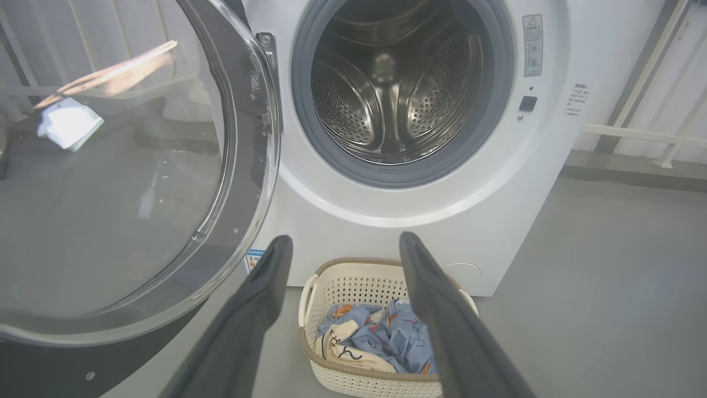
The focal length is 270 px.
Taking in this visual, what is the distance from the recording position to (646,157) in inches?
53.73

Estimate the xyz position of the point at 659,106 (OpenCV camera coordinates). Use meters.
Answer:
(1.370, -0.386, 1.157)

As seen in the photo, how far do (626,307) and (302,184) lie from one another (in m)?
0.830

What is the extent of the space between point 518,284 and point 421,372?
0.403m

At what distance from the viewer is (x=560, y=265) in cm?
76.5

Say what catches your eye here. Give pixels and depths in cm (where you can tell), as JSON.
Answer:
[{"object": "basket", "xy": [353, 282], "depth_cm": 57.4}, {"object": "door", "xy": [127, 166]}]

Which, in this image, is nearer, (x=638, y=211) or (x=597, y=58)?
(x=597, y=58)

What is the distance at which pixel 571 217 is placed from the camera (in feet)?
3.225

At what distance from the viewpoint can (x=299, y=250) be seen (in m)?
0.561

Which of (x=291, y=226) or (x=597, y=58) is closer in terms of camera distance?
(x=597, y=58)

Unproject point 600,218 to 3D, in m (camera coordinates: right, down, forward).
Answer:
(0.917, 0.091, 0.995)

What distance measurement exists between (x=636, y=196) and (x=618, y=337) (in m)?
0.929

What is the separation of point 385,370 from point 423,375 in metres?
0.070

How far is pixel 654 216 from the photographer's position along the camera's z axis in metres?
1.017

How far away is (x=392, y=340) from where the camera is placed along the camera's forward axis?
1.552 ft

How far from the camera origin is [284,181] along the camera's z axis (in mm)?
472

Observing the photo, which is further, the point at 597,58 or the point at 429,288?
the point at 597,58

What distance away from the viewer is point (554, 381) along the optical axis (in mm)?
494
